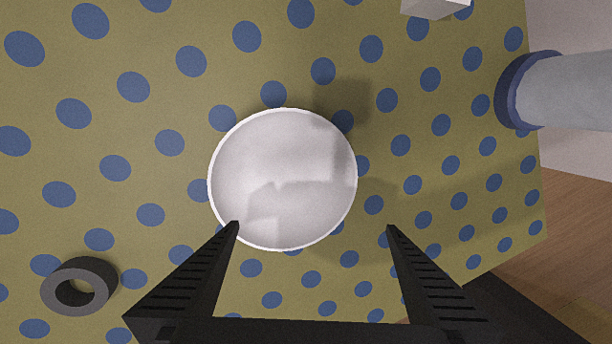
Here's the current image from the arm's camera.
Distance of the surface at (603, 203) from the lens?
165.6 cm
Distance of the bowl at pixel (282, 179) from the lens?
26.3 cm
Distance of the surface at (167, 200) from the lens?
24.8 cm
